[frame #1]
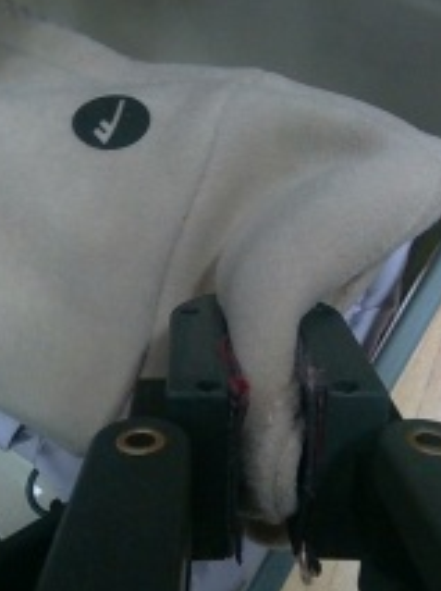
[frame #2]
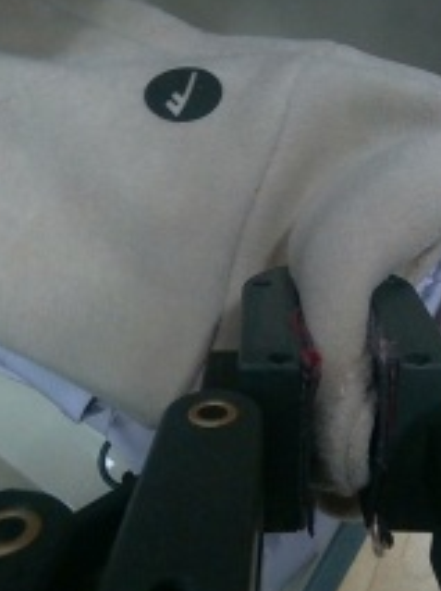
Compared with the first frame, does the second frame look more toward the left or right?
left
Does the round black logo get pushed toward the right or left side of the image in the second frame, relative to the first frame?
right
